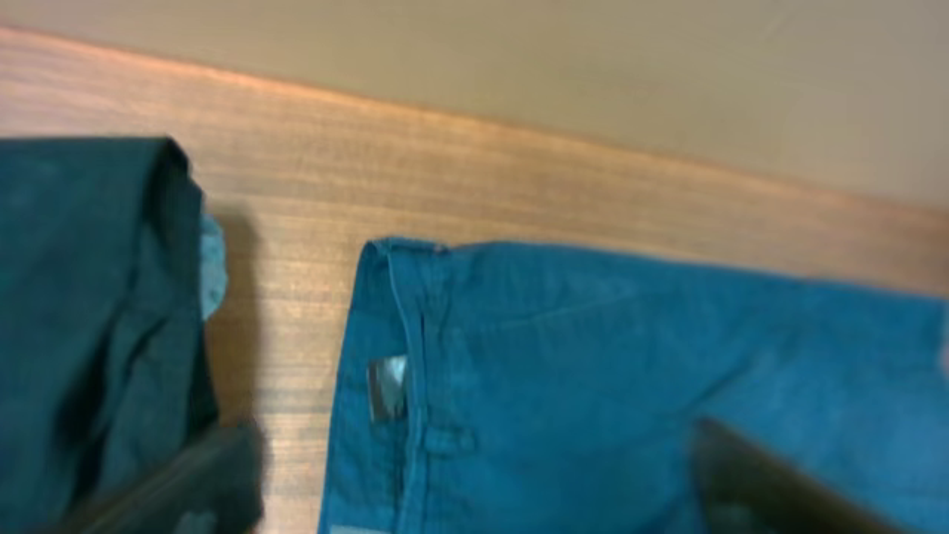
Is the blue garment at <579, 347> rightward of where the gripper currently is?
yes
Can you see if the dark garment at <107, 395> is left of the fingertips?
yes
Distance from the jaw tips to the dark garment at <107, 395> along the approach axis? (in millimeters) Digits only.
87
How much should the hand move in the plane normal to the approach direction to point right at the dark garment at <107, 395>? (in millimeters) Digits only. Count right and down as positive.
-156, 66
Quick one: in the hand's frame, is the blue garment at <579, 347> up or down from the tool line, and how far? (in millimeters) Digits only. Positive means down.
118
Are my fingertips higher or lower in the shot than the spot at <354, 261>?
lower
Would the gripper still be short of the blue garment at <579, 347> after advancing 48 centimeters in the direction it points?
no
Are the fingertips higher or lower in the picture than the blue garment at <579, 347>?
lower
